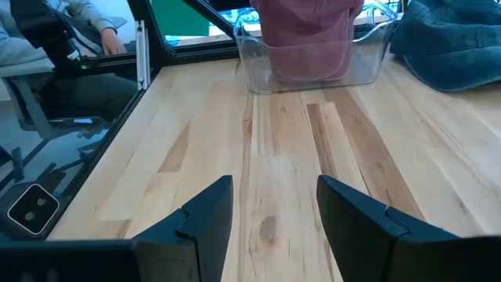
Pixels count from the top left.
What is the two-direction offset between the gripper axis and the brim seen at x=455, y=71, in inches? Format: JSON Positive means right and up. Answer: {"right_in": 11.8, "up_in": 0.8}
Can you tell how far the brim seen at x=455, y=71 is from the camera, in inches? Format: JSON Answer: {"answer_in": 15.4}
